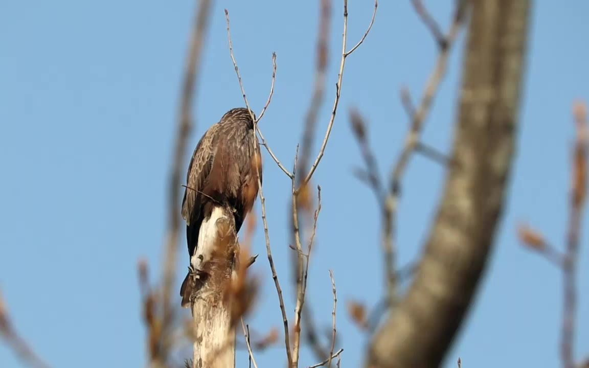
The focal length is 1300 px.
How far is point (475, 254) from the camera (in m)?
2.464
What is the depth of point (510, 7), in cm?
248.8
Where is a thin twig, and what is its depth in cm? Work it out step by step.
Pixel: (260, 188)
Endpoints: (228, 12), (290, 365)
Size in pixels = √((290 − 228)² + (365 − 12)²) = 358 px
Actual size ≈ 88.0 cm
Distance = focal length × actual size / size in pixels = 1300 × 88.0 / 358 = 319.6 cm
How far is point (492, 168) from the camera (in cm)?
247.4
